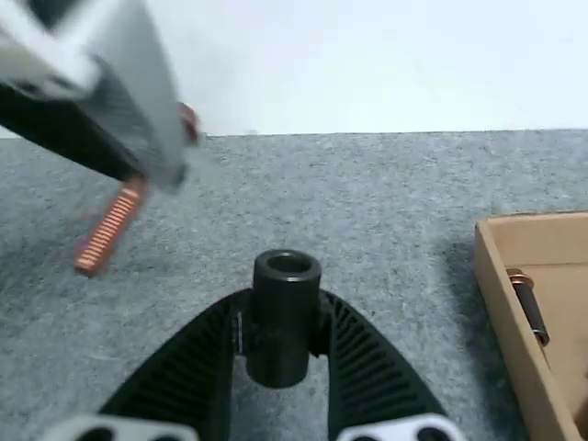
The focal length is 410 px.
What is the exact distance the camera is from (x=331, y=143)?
1.408 feet

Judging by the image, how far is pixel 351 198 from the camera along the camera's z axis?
347 millimetres

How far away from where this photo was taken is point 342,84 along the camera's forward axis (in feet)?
1.36

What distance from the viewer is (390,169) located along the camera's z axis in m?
0.38

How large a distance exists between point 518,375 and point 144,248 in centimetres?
26.7

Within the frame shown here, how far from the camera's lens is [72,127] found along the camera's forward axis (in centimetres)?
13.2

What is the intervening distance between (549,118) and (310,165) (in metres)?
0.23

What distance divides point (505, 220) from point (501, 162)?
14.0 centimetres

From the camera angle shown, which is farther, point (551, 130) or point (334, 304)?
point (551, 130)

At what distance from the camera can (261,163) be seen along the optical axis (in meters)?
0.41

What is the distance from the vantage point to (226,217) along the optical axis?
348 millimetres

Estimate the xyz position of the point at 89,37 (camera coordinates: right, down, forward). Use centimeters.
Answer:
(-5.1, -4.3, 9.8)

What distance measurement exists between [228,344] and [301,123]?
0.37 m

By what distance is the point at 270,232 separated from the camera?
325 mm

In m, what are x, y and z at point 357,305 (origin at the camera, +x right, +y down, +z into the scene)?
(0.032, 0.052, 0.256)

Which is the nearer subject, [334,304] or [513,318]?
[334,304]

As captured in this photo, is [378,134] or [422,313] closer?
[422,313]

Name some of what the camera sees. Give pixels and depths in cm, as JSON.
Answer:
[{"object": "held bolt", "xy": [106, 231], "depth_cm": 12.9}, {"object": "black sleeve", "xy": [287, 313], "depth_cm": 11.2}]
